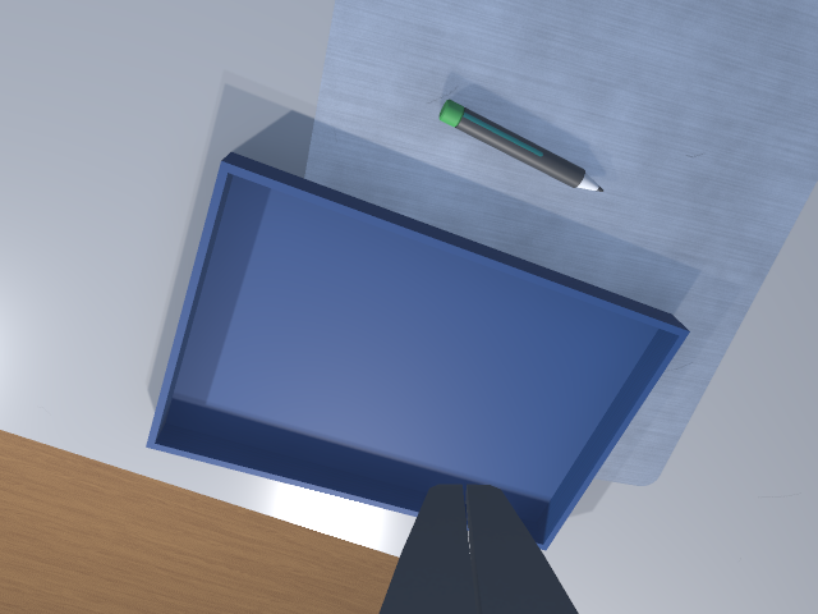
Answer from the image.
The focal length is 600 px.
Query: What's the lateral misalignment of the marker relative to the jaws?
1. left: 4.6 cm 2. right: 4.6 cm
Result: 2
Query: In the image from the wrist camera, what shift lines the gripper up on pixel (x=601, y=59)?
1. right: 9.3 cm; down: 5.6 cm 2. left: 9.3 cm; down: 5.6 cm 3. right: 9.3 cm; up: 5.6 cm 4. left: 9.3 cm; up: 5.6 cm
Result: 3
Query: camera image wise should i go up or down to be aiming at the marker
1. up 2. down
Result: 1
